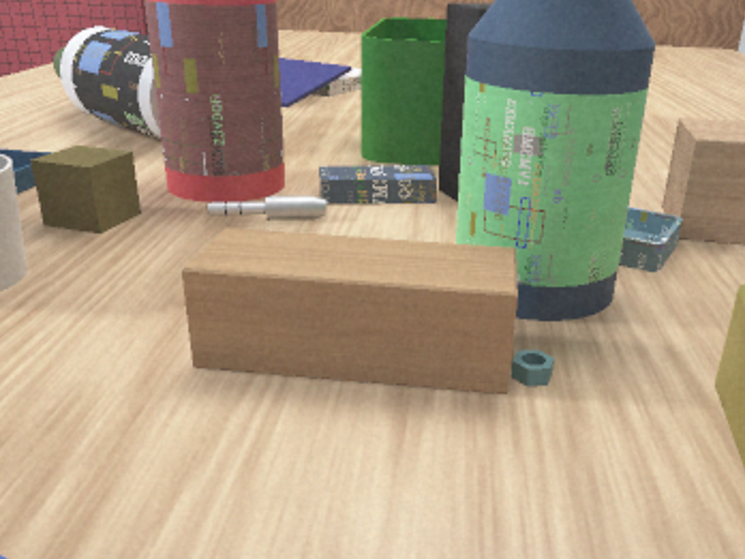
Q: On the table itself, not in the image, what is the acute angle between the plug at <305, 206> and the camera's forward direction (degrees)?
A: 85
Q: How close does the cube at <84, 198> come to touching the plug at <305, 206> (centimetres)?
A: 3.7
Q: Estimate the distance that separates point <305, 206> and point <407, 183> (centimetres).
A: 6.4
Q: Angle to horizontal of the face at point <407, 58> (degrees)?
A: 90
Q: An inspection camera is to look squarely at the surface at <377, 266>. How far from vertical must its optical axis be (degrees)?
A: 0
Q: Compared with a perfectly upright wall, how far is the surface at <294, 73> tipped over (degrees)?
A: 78
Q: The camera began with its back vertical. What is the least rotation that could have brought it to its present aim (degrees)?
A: 24
